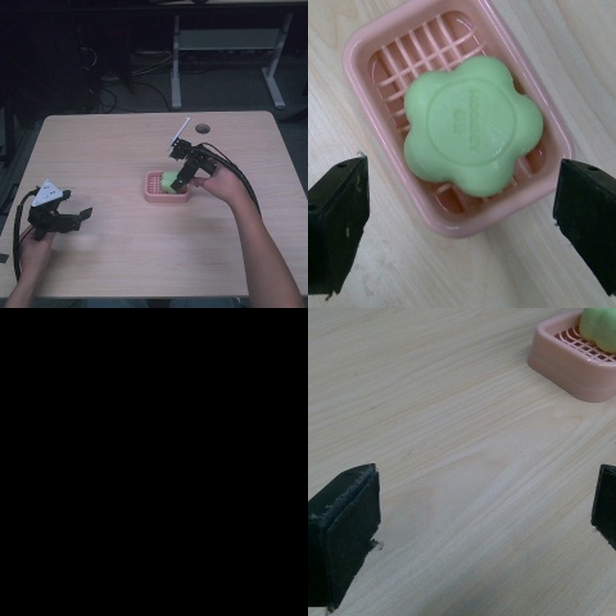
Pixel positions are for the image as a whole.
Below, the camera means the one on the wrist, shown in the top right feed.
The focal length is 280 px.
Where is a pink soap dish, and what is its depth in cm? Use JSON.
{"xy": [375, 44], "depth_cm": 14.7}
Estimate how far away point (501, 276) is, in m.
0.166
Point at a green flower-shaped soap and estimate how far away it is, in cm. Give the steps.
Pixel: (472, 126)
Opposite edges: (474, 57), (474, 197)
Size in the image = 197 - 57 = 140 px
Physical size: about 6.4 cm
Depth = focal length * physical size / size in the image = 280 * 6.4 / 140 = 12.8 cm
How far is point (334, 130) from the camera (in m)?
0.175
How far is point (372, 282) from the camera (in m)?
0.171
